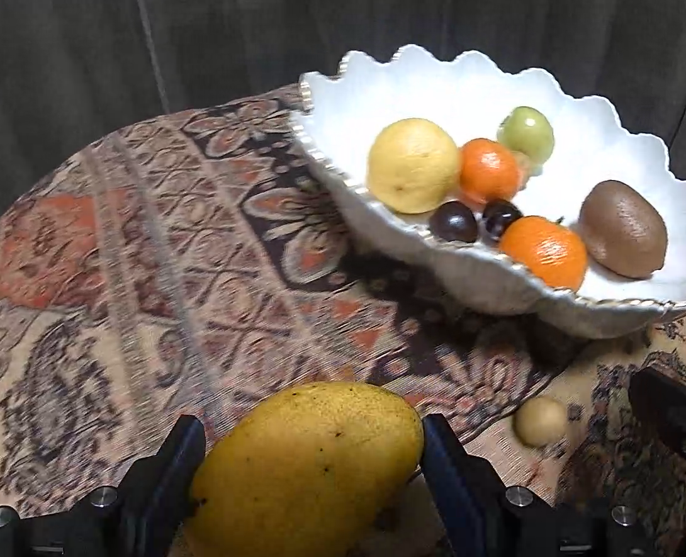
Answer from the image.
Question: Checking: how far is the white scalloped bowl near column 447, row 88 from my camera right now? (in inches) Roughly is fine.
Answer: 12 in.

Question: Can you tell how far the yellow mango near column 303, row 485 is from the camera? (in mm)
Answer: 84 mm.

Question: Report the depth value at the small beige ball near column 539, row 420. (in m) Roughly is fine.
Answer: 0.13 m.

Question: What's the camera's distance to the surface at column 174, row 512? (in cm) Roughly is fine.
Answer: 7 cm.

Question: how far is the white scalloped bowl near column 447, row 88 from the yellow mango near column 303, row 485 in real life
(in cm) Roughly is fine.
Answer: 32 cm.

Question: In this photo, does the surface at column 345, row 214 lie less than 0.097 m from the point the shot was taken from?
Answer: No.

